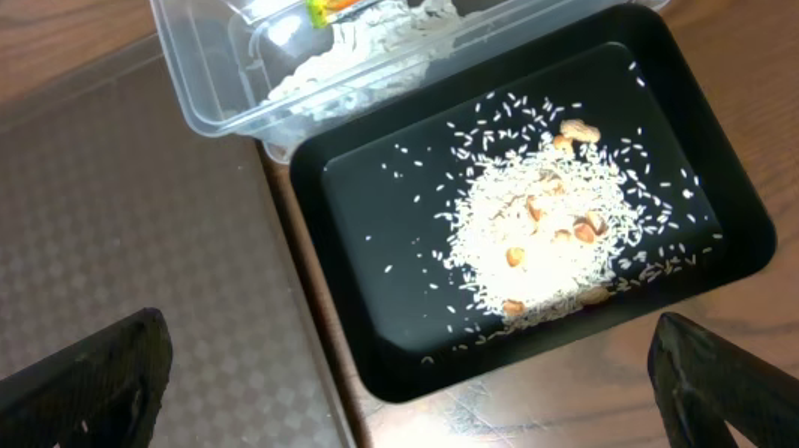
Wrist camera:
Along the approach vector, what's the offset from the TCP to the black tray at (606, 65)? 11.2 inches
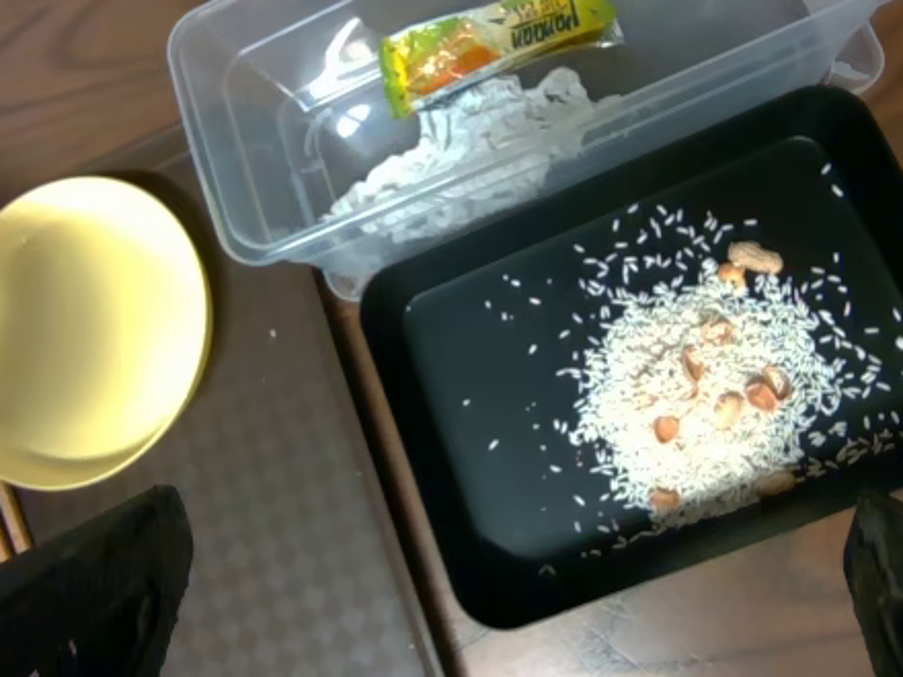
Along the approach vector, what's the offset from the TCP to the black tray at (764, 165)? 11.3 inches
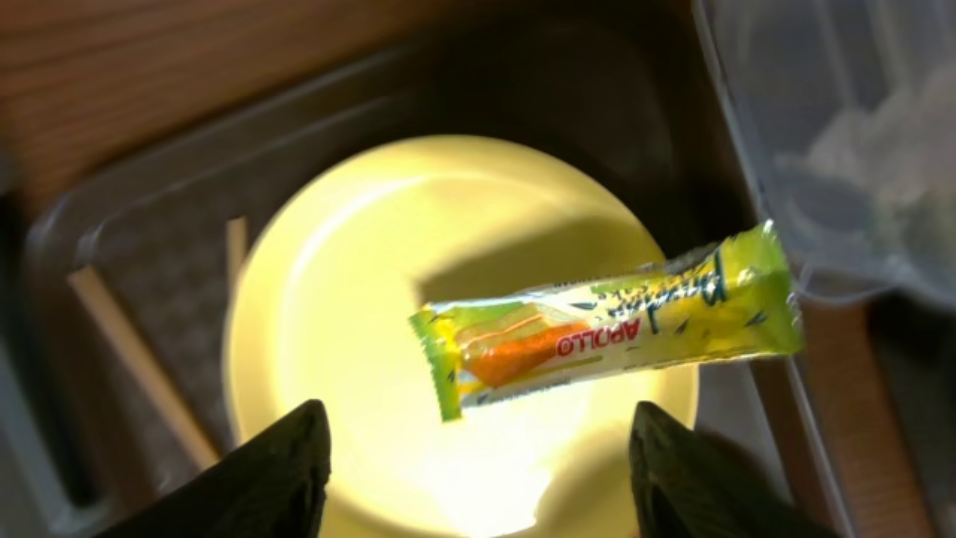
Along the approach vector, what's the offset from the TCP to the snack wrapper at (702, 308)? 2.7 inches
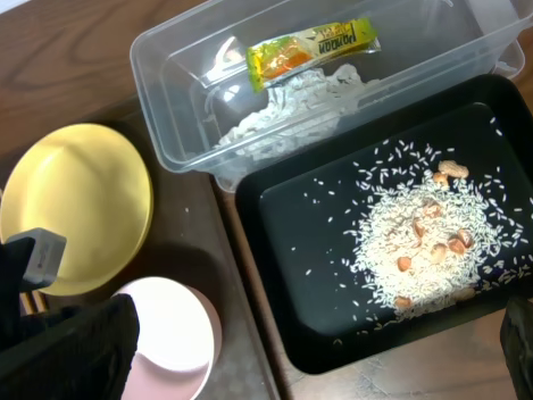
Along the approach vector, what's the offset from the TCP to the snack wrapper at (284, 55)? 12.6 inches
